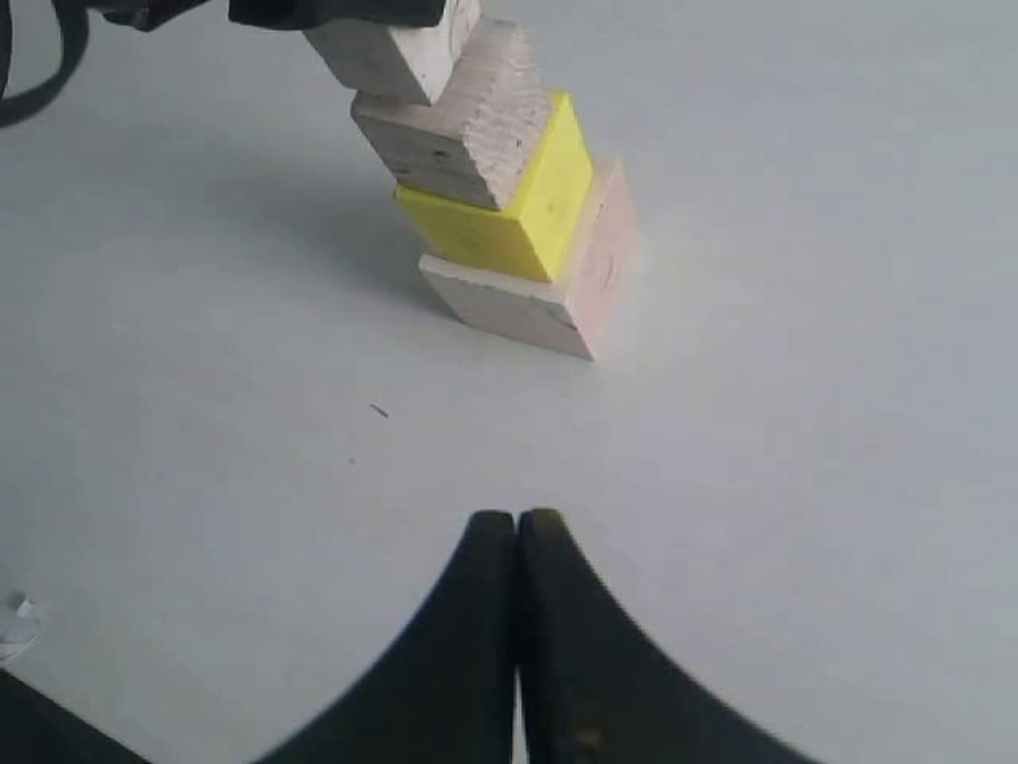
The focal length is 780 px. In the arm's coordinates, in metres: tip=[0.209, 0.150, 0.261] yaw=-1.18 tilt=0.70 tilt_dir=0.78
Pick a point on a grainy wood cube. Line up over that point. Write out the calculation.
Grainy wood cube: pixel (465, 147)
Spot straight below the gripper: (671, 578)
Offset right in the picture ≈ -0.050 m
Offset up in the picture ≈ 0.139 m
Picture right, in the arm's axes = (cos(yaw), sin(yaw)) = (cos(-1.18), sin(-1.18)) = (0.381, -0.925)
Picture up, in the arm's axes = (-sin(yaw), cos(yaw)) = (0.925, 0.381)
Move = offset right × picture right + offset up × picture up = -0.050 × (0.381, -0.925) + 0.139 × (0.925, 0.381) = (0.110, 0.099) m
New position = tip + move = (0.209, 0.150) + (0.110, 0.099) = (0.319, 0.249) m
Length of the move = √(0.110² + 0.099²) = 0.148 m
Lined up before moving (within 0.02 m)? 0.148 ≥ 0.02, so no
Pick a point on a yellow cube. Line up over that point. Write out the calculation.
Yellow cube: pixel (520, 239)
Spot straight below the gripper: (671, 578)
Offset right in the picture ≈ -0.046 m
Offset up in the picture ≈ 0.132 m
Picture right, in the arm's axes = (cos(yaw), sin(yaw)) = (cos(-1.18), sin(-1.18)) = (0.381, -0.925)
Picture up, in the arm's axes = (-sin(yaw), cos(yaw)) = (0.925, 0.381)
Move = offset right × picture right + offset up × picture up = -0.046 × (0.381, -0.925) + 0.132 × (0.925, 0.381) = (0.105, 0.093) m
New position = tip + move = (0.209, 0.150) + (0.105, 0.093) = (0.314, 0.243) m
Length of the move = √(0.105² + 0.093²) = 0.140 m
Lined up before moving (within 0.02 m)? 0.140 ≥ 0.02, so no
